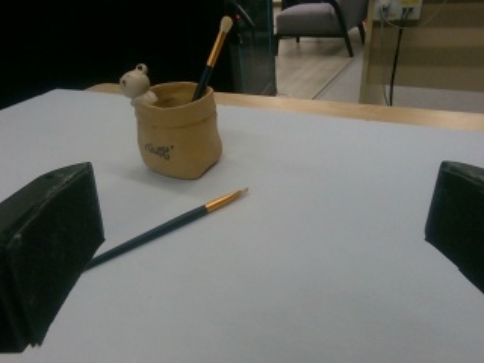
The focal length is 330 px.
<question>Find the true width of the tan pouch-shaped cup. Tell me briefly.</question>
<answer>0.076 m</answer>
